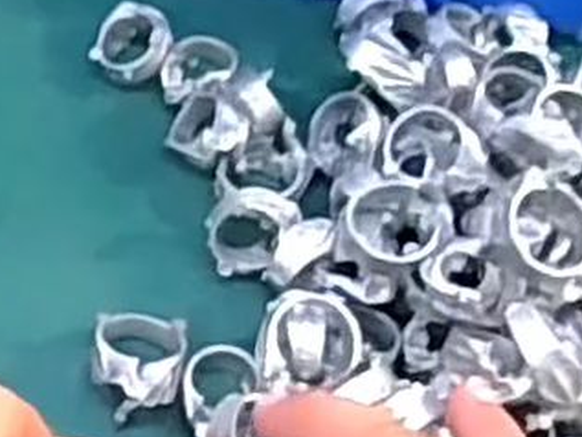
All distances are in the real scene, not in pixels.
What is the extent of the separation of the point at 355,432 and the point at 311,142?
13.4 centimetres

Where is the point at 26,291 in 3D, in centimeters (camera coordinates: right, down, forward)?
(-7.8, 2.2, 36.6)

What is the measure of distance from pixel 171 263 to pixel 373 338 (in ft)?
0.21

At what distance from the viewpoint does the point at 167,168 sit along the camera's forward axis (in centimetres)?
39.6

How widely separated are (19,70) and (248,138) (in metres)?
0.09

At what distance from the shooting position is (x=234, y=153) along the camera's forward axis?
1.274 ft

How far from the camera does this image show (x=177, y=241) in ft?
1.25

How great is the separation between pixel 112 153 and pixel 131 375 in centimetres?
9.1

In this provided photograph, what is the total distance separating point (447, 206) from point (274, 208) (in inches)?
1.90

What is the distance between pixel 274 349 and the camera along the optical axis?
33.3 cm

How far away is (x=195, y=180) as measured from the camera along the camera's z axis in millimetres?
393

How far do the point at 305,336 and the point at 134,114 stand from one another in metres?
0.10

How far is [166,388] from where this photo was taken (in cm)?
33.6

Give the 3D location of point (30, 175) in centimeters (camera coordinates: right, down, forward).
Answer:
(-8.2, -1.3, 39.0)

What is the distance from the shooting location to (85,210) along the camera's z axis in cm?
38.5

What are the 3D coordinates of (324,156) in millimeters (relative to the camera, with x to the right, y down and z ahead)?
(10, -19, 398)

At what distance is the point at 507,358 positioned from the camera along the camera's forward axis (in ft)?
1.10

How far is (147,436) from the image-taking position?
34.1cm
